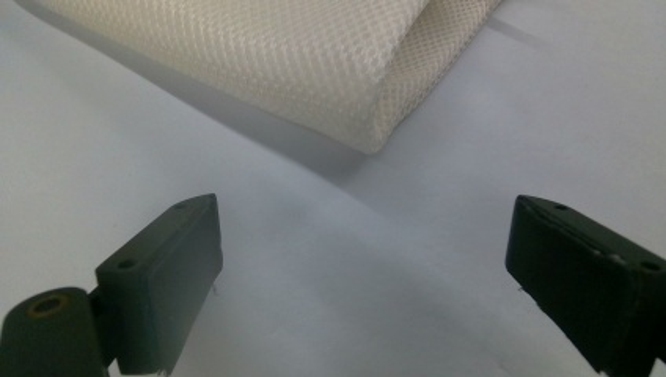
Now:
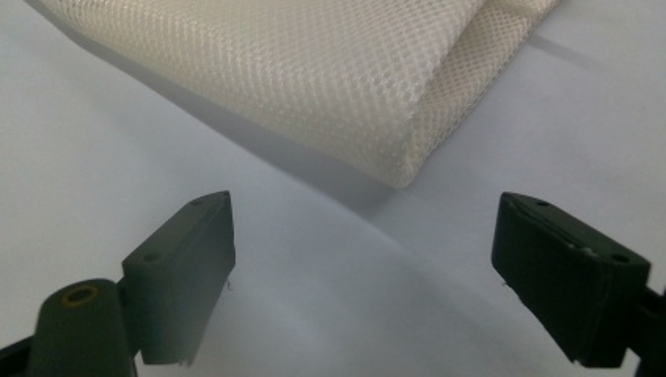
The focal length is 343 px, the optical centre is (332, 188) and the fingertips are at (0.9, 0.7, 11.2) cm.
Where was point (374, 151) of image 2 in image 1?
[344, 115]
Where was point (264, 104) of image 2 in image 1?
[237, 73]
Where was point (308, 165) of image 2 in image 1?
[287, 141]
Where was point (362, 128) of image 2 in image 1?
[332, 93]
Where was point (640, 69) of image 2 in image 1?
[584, 52]
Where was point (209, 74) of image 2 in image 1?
[181, 44]
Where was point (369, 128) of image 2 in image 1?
[340, 92]
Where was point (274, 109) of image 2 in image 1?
[247, 77]
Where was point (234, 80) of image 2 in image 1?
[207, 50]
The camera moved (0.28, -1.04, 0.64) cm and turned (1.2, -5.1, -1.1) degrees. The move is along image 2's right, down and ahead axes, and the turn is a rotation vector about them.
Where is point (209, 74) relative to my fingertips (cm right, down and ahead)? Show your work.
Same point in image 1: (181, 44)
Lens distortion: small
With the camera's turn undone = (181, 44) rotated by (-1.2, 5.1, 1.1) degrees = (220, 55)
Parallax in y = 55 - 74 = -19 px
Pixels from centre = 55 - 188 = -133 px
Depth = (focal length × move down - pixels from centre × move ahead) / parallax = (343 × (-1.04) - (-133) × 0.64) / (-19) = (-356.72 - (-85.12)) / (-19) = -271.6 / (-19) = 14.3 cm
Right of the camera = (x - centre x) × depth / focal length = (209 - 332) × 14.3 / 343 = -5.1 cm
Down from the camera = (y - centre y) × depth / focal length = (74 - 188) × 14.3 / 343 = -4.8 cm
Offset = (right, down, depth) - fingertips = (-5.1, -4.8, 14.3) - (0.9, 0.7, 11.2) = (-6.0, -5.5, 3.1) cm
Between the fingers? no
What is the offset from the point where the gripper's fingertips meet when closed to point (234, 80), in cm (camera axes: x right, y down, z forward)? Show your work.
Same point in image 1: (207, 50)
Lens distortion: small
With the camera's turn undone = (207, 50) rotated by (-1.2, 5.1, 1.1) degrees = (244, 60)
Parallax in y = 60 - 80 = -20 px
Pixels from centre = 60 - 188 = -128 px
Depth = (focal length × move down - pixels from centre × move ahead) / parallax = (343 × (-1.04) - (-128) × 0.64) / (-20) = (-356.72 - (-81.92)) / (-20) = -274.8 / (-20) = 13.7 cm
Right of the camera = (x - centre x) × depth / focal length = (234 - 332) × 13.7 / 343 = -3.9 cm
Down from the camera = (y - centre y) × depth / focal length = (80 - 188) × 13.7 / 343 = -4.3 cm
Offset = (right, down, depth) - fingertips = (-3.9, -4.3, 13.7) - (0.9, 0.7, 11.2) = (-4.8, -5.0, 2.5) cm
Between the fingers? no
